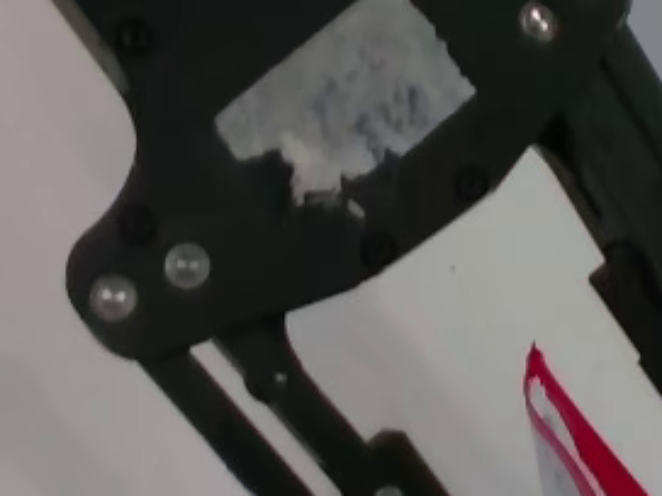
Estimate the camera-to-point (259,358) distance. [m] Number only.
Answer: 0.196
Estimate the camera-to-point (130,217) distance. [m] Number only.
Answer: 0.190
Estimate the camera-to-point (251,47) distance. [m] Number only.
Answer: 0.188
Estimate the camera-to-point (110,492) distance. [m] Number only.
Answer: 0.444
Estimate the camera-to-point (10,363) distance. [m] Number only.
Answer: 0.471
